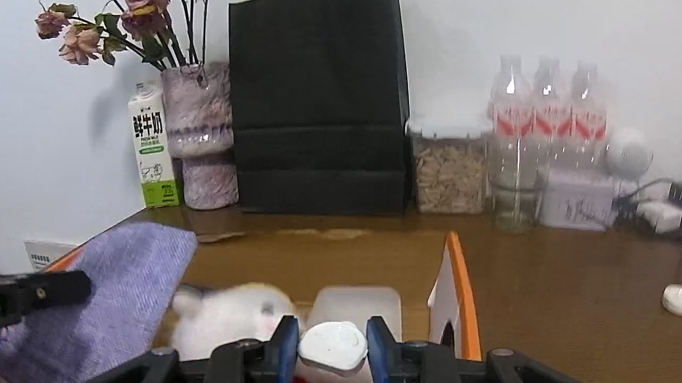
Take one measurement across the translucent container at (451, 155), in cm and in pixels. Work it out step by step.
True size: about 9.8 cm
Opposite edges: (415, 168), (487, 168)
Size in pixels = 487 - 415 = 72 px
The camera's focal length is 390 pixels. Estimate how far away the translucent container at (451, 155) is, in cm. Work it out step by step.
Depth = focal length * true size / size in pixels = 390 * 9.8 / 72 = 53.1 cm
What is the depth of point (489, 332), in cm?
28.9
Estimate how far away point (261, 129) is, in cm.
56.0
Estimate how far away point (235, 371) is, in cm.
8.1
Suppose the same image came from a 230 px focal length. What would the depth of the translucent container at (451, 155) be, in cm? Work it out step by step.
Depth = focal length * true size / size in pixels = 230 * 9.8 / 72 = 31.3 cm
